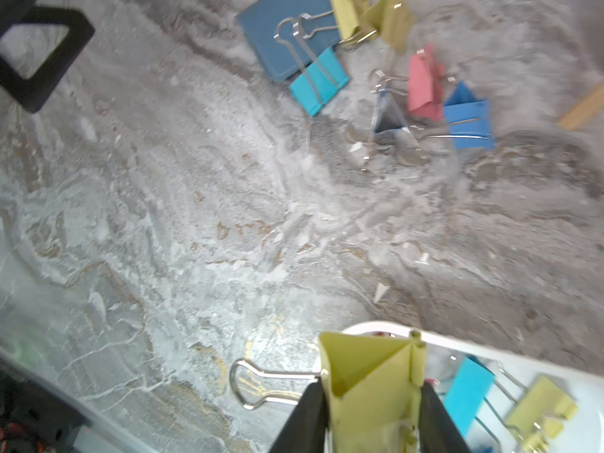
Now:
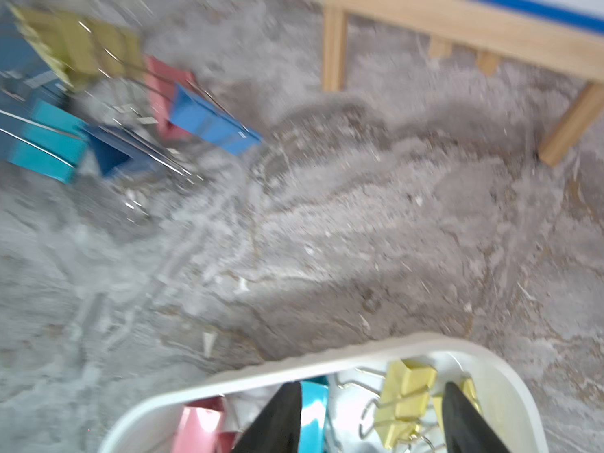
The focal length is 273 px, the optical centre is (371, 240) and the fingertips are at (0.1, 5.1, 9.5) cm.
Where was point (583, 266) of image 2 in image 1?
out of view
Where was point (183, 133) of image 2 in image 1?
[437, 118]
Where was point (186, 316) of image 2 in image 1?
[369, 262]
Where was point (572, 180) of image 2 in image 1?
out of view
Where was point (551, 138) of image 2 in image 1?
out of view
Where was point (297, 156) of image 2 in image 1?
[509, 170]
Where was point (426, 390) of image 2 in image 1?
[565, 419]
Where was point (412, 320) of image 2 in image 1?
[563, 354]
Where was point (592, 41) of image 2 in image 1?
out of view
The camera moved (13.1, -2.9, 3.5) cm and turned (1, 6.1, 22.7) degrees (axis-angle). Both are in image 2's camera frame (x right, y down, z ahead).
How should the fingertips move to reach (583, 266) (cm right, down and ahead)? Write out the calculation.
In image 1: out of view, so can't triangulate
Estimated depth ≈ 21.4 cm
Right of the camera ≈ 16.7 cm
Down from the camera ≈ 1.9 cm
Offset = (right, down, depth) − fingertips = (16.7, 1.9, 21.4) − (0.1, 5.1, 9.5) = (16.6, -3.2, 11.9) cm
Between the fingers? no
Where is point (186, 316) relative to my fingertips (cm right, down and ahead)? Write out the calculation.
In image 1: (369, 262)
Lens distortion: small
Corrected for the turn = (369, 262) rotated by (-1, -6.1, -22.7) degrees = (350, 272)
Parallax in x = 350 − 186 = 164 px
Pixels from centre = 350 − 371 = -21 px
Depth = (focal length × move right − pixels from centre × move ahead) ÷ parallax = (273 × 13.1 − (-21) × 3.5) ÷ 164 = (3576.3 − (-73.5)) ÷ 164 = 3649.8 ÷ 164 = 22.3 cm
Right of the camera ≈ -15.1 cm
Down from the camera ≈ 5.7 cm
Offset = (right, down, depth) − fingertips = (-15.1, 5.7, 22.3) − (0.1, 5.1, 9.5) = (-15.2, 0.6, 12.8) cm
Between the fingers? no
